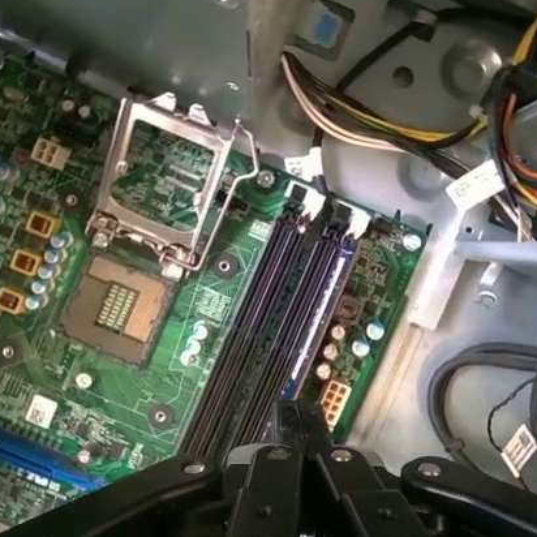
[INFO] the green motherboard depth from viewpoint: 22.9 cm
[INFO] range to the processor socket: 23.2 cm
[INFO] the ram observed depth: 22.8 cm
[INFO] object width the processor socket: 4.0 cm
